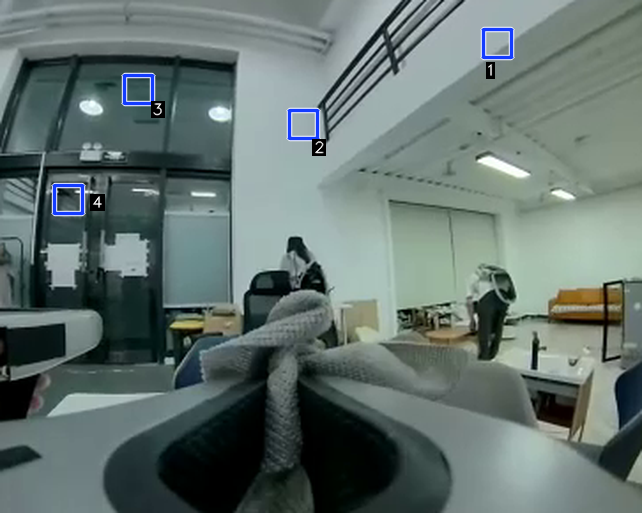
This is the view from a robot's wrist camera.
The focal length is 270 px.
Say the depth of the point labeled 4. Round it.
Roughly 8 feet
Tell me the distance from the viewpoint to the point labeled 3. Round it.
Roughly 9 feet
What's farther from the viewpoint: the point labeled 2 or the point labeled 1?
The point labeled 2
